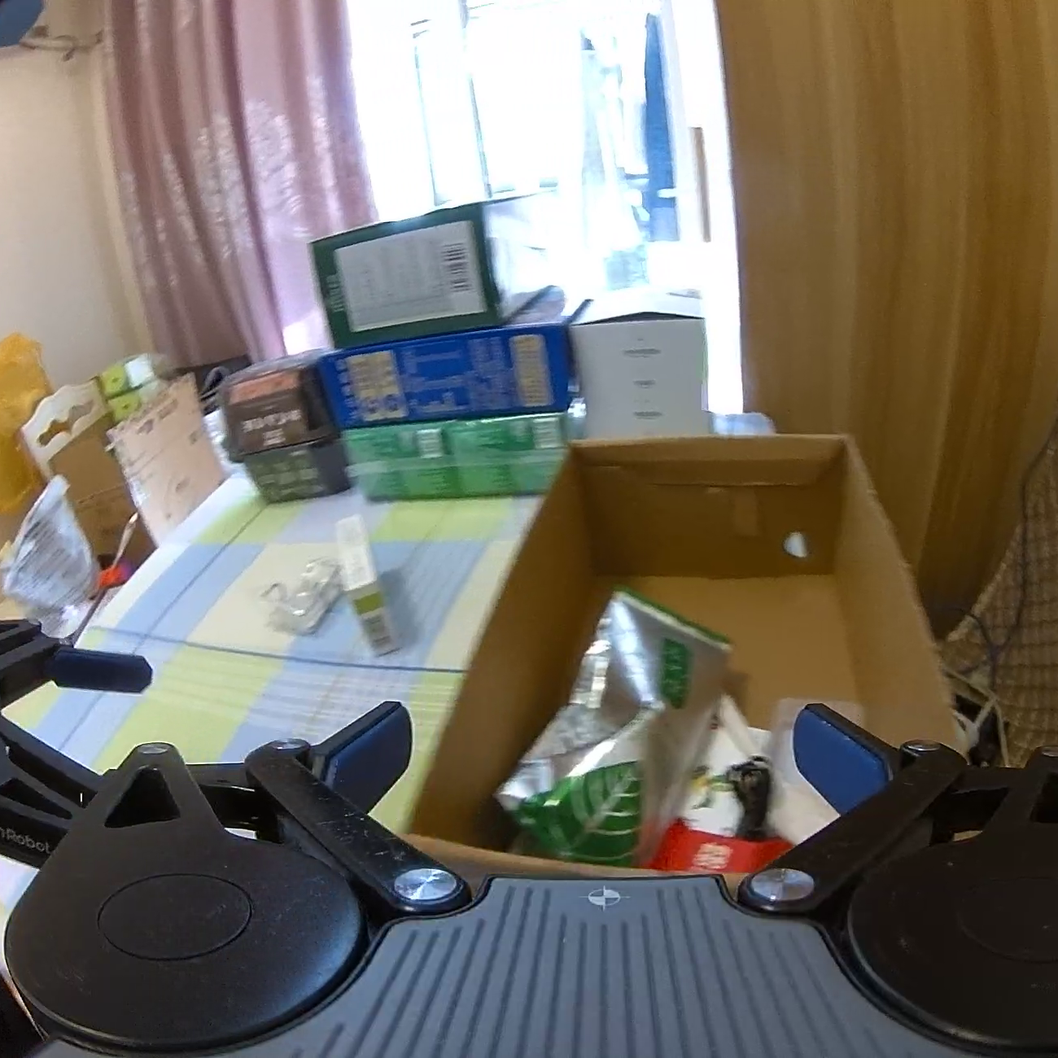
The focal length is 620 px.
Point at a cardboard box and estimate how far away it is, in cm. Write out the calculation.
Position in the image: (638, 343)
Opposite edges: (577, 366), (705, 360)
Size in pixels = sqrt((705 - 577)^2 + (366 - 360)^2) = 128 px
Physical size: about 12.3 cm
Distance = focal length * physical size / size in pixels = 620 * 12.3 / 128 = 59.6 cm
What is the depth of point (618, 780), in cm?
28.9
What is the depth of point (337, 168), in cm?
117.8
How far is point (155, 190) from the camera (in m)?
1.151
